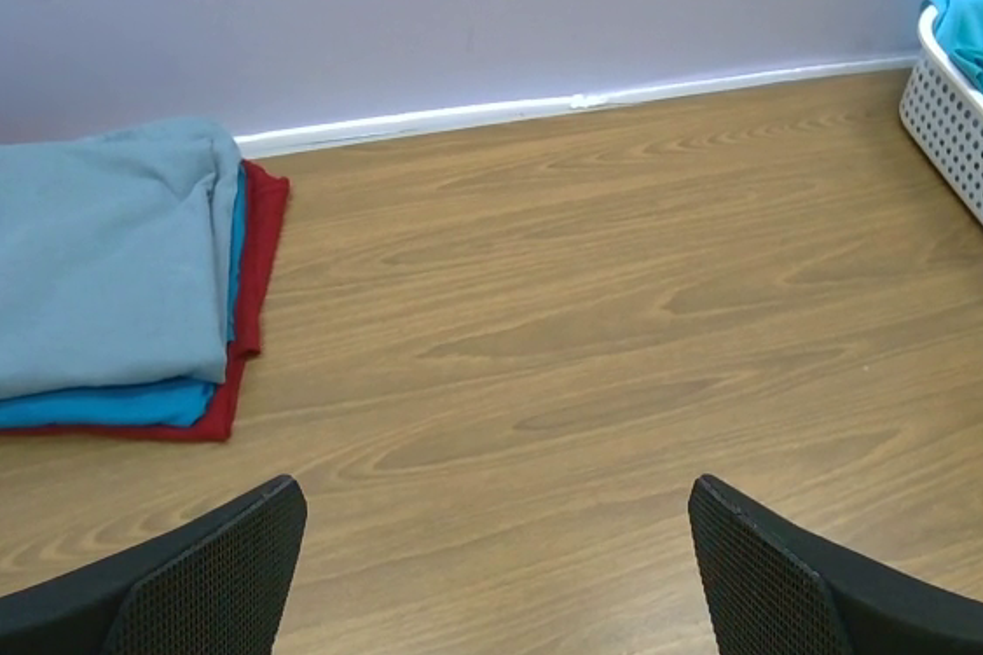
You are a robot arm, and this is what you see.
Which side of the fingers is the cloth at [95, 238] on, and how far over?
left: 10.8 inches
Compute the distance along the gripper's forward axis from the finger tips to the cloth at [95, 238].
around 11.4 inches
